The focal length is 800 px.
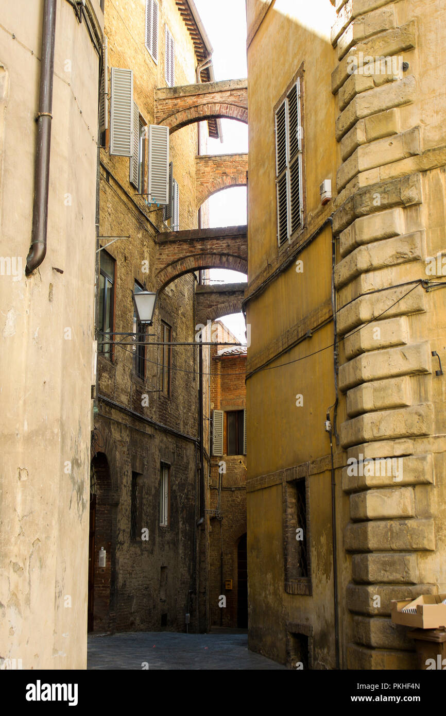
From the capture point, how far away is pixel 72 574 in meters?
6.45

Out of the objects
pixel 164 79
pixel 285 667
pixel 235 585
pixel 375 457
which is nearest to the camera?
pixel 375 457

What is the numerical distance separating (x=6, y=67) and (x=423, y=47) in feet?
14.0

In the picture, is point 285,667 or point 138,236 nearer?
point 285,667

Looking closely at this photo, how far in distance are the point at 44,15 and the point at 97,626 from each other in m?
11.3

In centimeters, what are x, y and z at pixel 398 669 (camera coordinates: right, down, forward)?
(152, 270, 691)

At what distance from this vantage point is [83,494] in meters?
6.84

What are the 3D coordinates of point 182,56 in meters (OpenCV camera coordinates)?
(-1.21, -9.02, 23.84)

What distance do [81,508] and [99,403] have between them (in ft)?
25.7

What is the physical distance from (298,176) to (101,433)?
6370mm

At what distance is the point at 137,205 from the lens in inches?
695

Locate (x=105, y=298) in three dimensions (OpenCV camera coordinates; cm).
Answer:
(-229, -116, 1556)

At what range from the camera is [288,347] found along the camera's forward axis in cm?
1072

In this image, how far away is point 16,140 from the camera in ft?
19.4

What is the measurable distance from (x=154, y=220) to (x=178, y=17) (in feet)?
25.7

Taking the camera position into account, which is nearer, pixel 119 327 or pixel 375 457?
pixel 375 457

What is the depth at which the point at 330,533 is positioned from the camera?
8680 millimetres

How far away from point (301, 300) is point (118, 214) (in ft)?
23.6

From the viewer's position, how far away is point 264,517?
454 inches

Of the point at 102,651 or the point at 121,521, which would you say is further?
the point at 121,521

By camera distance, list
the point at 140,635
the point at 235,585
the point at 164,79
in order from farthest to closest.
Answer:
the point at 235,585 → the point at 164,79 → the point at 140,635

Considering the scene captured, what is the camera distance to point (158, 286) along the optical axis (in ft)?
62.3

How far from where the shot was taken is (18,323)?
5734mm
